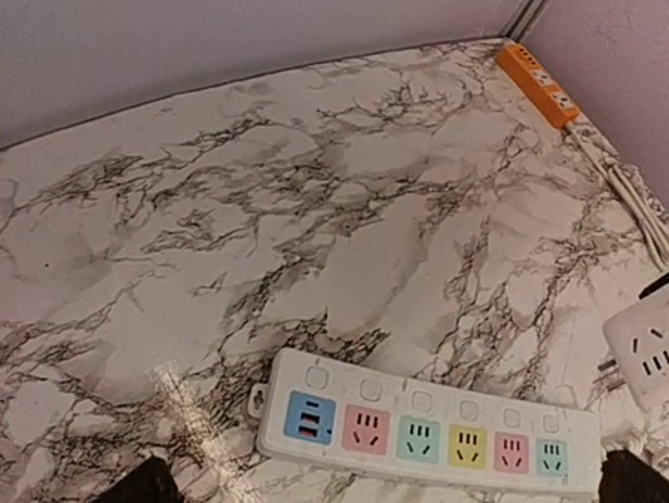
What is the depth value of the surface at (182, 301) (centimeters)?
39.0 cm
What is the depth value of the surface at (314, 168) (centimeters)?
50.2 cm
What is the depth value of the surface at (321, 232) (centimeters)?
46.4 cm
